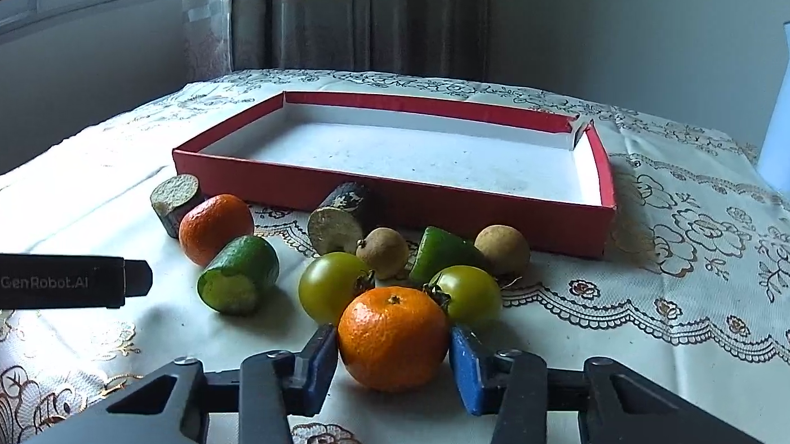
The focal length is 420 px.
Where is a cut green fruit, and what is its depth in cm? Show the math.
Pixel: (235, 284)
Endpoints: (215, 256), (265, 295)
Apparent size = √((265 − 215)² + (295 − 256)²) = 63 px
Actual size ≈ 3.0 cm
Depth = focal length × actual size ÷ apparent size = 420 × 3.0 ÷ 63 = 20.0 cm
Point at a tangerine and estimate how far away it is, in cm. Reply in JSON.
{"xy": [395, 332], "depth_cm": 12.5}
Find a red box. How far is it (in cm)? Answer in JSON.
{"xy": [532, 172], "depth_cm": 33.7}
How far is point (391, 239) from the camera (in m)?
0.21
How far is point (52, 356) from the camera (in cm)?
14.4
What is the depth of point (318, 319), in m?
0.18
